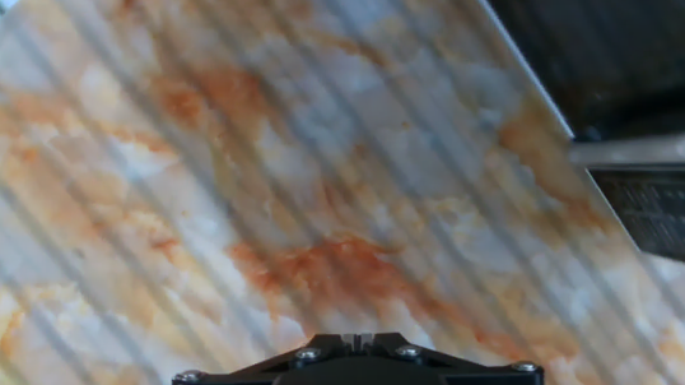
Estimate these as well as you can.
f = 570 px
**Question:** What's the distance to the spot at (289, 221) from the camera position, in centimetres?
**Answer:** Maybe 45.1 centimetres.

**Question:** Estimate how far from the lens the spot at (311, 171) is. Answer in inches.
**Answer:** Maybe 17.7 inches.

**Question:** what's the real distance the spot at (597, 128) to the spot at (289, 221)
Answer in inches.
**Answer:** That's roughly 9.2 inches.

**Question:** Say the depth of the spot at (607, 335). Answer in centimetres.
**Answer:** Roughly 46.5 centimetres.

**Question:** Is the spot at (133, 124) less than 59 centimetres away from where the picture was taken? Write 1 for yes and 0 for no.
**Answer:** 1

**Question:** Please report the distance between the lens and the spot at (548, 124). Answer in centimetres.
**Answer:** Roughly 45.7 centimetres from the viewpoint.

